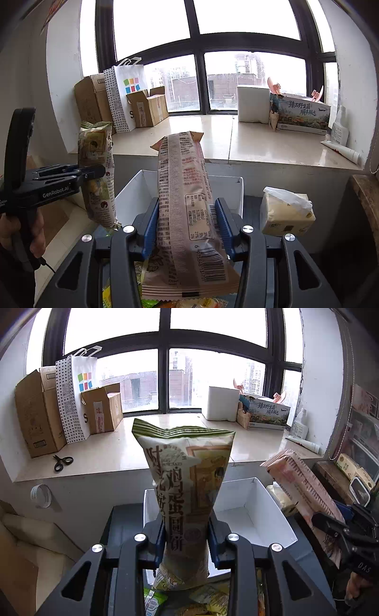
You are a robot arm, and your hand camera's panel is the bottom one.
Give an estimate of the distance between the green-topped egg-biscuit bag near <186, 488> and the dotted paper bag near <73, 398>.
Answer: 63.5 cm
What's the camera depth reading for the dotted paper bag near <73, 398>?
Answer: 39.6 cm
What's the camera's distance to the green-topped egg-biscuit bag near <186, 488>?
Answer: 8.5 cm
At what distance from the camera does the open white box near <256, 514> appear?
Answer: 36.2 cm
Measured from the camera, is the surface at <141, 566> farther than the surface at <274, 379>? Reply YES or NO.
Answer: NO
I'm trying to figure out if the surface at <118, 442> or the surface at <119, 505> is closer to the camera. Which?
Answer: the surface at <119, 505>
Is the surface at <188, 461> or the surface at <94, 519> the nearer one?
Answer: the surface at <188, 461>
